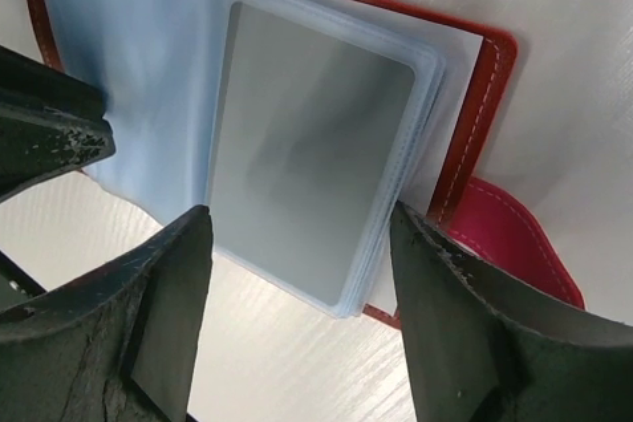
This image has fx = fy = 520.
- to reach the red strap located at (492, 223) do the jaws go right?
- Yep.
